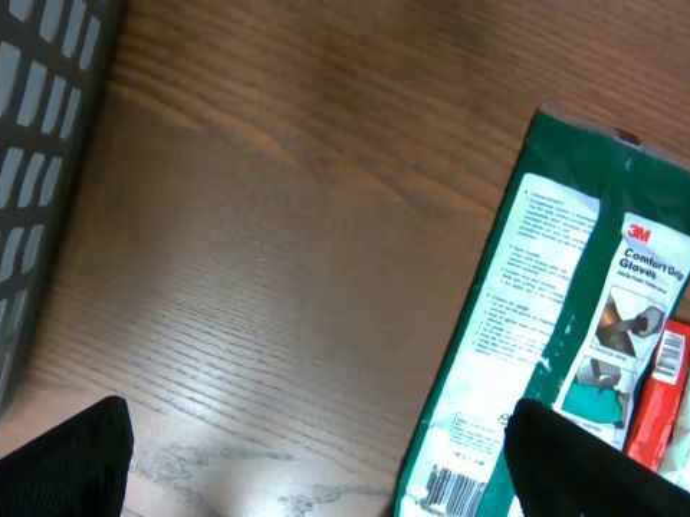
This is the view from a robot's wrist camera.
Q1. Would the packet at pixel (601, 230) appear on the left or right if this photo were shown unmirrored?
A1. right

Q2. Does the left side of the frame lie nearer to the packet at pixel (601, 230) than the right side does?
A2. no

